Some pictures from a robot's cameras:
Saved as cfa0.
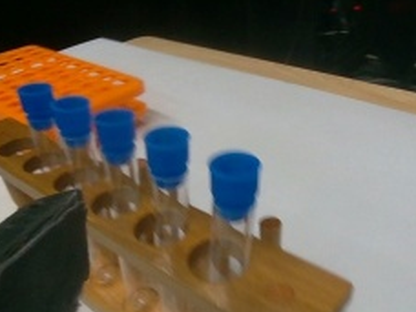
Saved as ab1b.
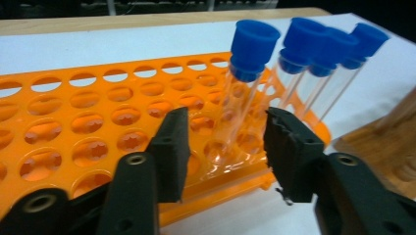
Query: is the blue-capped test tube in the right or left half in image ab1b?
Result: Right.
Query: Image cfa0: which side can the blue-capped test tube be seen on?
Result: Left.
